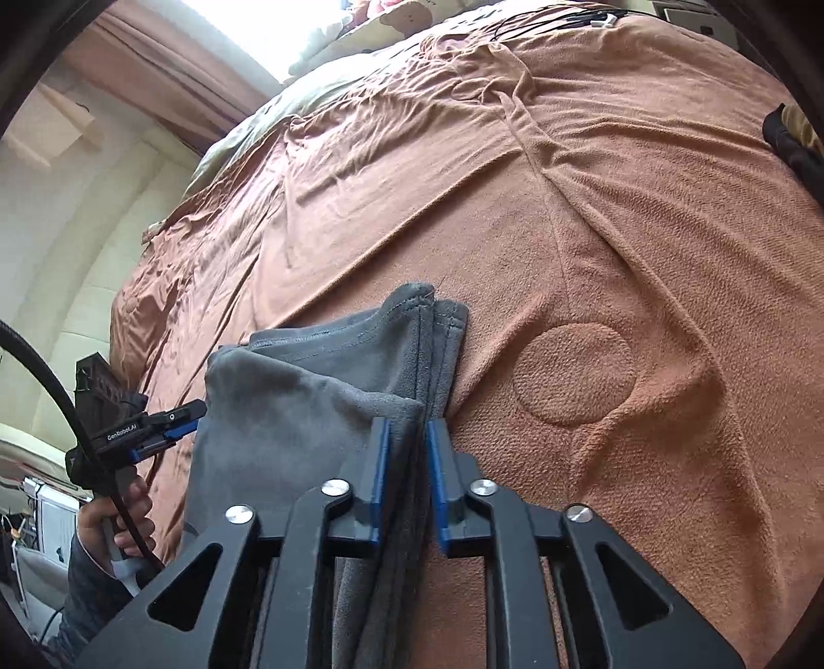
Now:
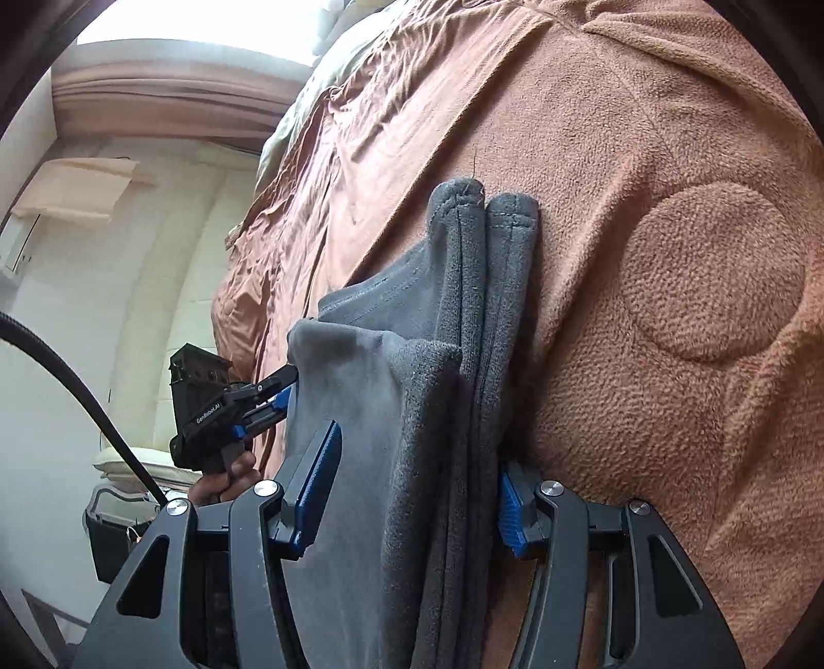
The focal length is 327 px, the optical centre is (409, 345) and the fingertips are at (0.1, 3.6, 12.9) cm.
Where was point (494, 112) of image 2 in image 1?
[448, 219]
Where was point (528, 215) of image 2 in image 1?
[461, 319]
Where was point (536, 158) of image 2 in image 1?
[472, 273]
